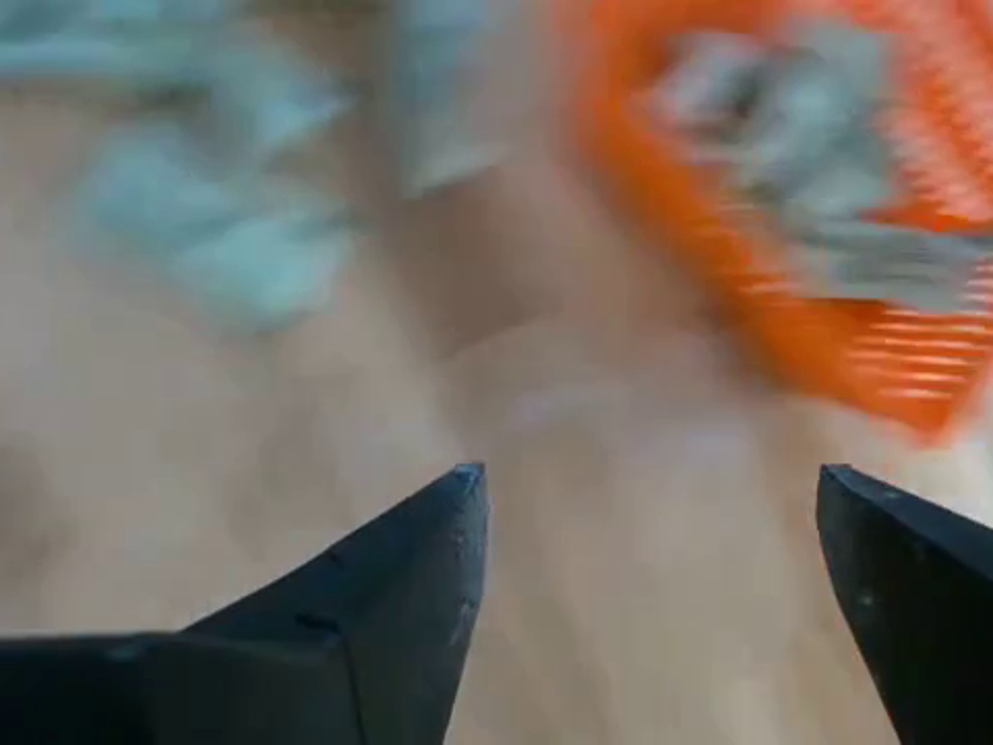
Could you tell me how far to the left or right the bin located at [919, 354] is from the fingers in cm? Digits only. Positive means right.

+9.2

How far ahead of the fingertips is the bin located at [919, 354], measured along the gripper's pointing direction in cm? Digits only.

10.6

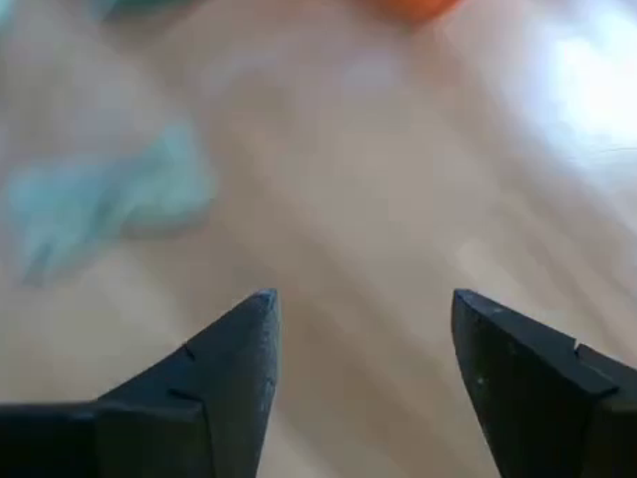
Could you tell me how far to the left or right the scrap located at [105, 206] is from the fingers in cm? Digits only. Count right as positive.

-8.5

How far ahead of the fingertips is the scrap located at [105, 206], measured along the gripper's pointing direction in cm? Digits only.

4.9

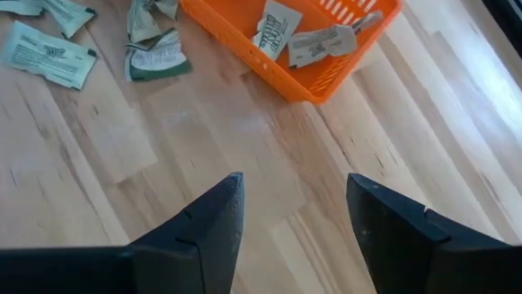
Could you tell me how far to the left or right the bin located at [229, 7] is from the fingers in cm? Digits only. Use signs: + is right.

-4.6

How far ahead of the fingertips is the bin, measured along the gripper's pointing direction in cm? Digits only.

17.9

